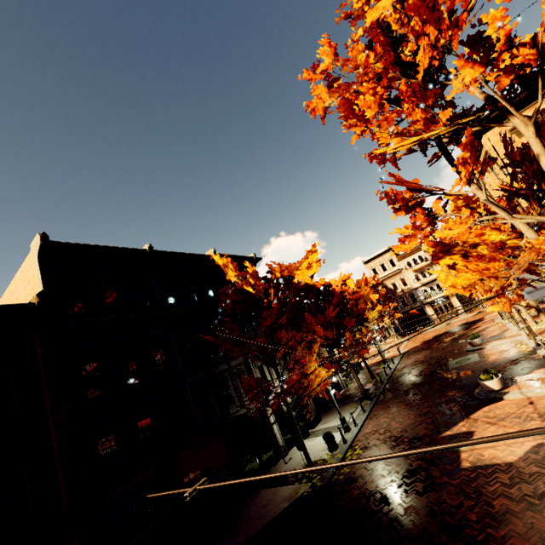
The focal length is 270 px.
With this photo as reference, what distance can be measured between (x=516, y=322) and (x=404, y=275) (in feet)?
77.3

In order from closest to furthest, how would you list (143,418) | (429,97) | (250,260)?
(429,97)
(143,418)
(250,260)

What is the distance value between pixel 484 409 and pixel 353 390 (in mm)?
13695

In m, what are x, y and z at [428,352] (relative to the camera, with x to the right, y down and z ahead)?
(15.52, 7.99, 27.06)

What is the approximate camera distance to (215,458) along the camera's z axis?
402 inches

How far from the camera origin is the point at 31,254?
1222cm

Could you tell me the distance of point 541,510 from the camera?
667 centimetres

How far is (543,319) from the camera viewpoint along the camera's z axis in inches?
634

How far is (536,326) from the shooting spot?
19.9 meters

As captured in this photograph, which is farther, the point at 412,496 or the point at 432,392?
the point at 432,392

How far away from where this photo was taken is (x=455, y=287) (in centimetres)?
1037

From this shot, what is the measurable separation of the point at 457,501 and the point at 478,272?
681 centimetres

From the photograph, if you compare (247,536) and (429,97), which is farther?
(247,536)

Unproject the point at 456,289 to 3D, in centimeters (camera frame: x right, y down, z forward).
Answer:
(695, 63, 1032)

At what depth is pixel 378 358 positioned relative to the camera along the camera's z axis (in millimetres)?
35531

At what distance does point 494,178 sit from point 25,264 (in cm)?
3094

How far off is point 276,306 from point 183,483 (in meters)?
8.70

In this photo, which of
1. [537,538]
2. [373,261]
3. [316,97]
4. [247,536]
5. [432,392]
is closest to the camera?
[537,538]

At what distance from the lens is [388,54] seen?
920cm

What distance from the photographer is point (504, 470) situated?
27.5ft

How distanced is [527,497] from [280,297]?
10.00m

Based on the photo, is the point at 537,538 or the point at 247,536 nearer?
the point at 537,538

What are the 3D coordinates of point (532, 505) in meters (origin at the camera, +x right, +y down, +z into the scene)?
(6.58, 5.89, 6.89)
